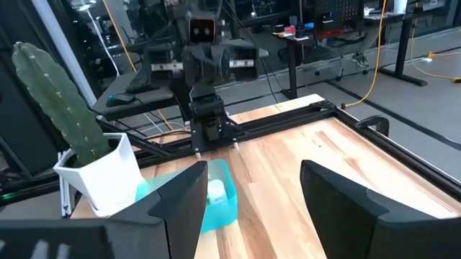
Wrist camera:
For a grab at the centre of this view, which way would the grab be too far relative to the cactus, left or right?
right
Someone sharing the camera's viewpoint is told to glance toward the cactus. With 12 o'clock straight ahead, should they glance nearer 9 o'clock or 3 o'clock?
9 o'clock
